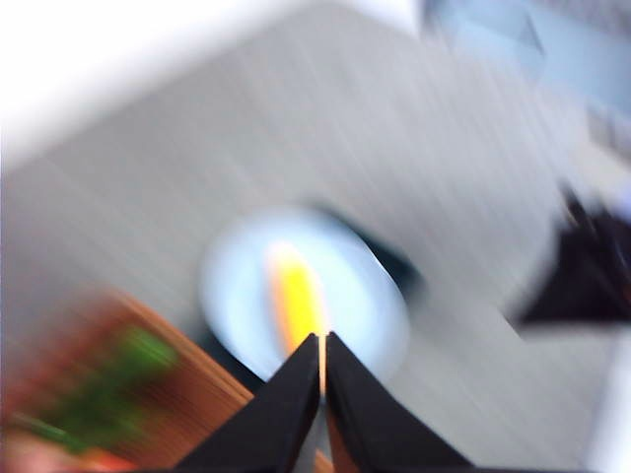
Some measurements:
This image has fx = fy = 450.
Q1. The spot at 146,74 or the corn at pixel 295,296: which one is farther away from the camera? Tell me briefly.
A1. That's the spot at 146,74.

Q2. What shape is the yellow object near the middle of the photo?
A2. It is long and narrow, like a rounded stick.

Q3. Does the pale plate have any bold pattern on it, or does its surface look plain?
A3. Its surface looks plain, with no bold pattern visible.

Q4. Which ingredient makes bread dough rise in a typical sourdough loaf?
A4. A sourdough starter with wild yeast

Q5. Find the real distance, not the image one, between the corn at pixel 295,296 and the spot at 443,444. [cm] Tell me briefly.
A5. My estimate is 43.8 centimeters.

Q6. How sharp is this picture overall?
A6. It is very blurry, so most objects have soft, smeared edges.

